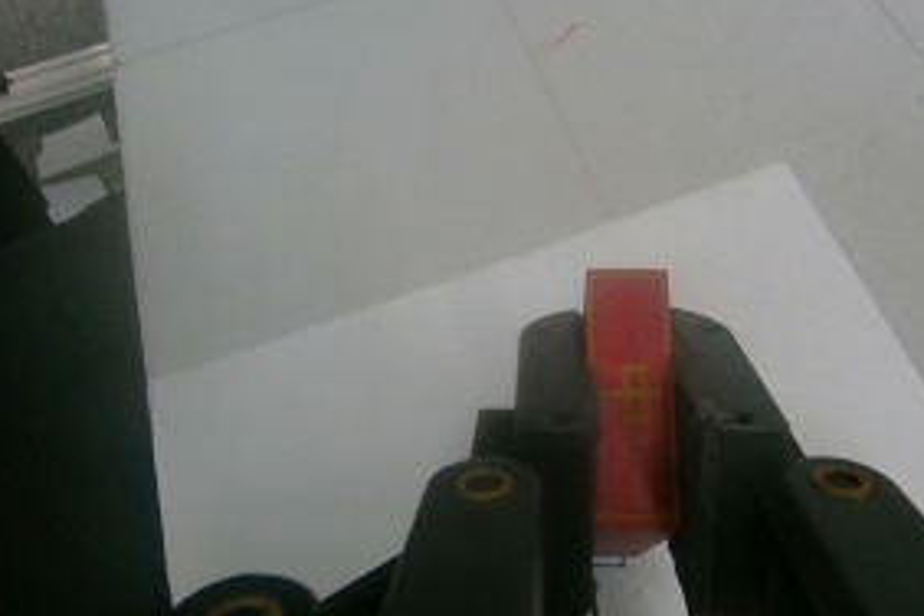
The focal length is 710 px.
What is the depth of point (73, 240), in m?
0.208
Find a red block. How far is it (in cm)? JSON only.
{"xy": [627, 293], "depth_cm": 9.6}
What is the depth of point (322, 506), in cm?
13.8
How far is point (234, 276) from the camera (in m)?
0.162
